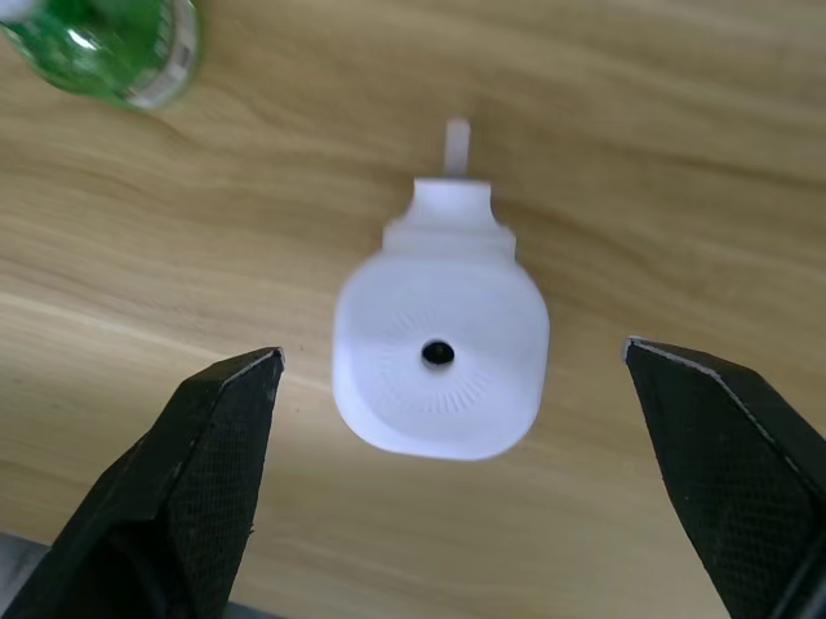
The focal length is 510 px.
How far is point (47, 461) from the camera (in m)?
0.197
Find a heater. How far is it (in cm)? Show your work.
Pixel: (439, 373)
Endpoints: (347, 279), (542, 297)
Span in pixels = sqrt((542 - 347)^2 + (297 - 279)^2) = 196 px
Physical span ≈ 4.8 cm
Distance from the camera = focal length * physical span / span in pixels = 510 * 4.8 / 196 = 12.5 cm
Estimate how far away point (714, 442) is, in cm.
7.3
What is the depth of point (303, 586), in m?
0.205
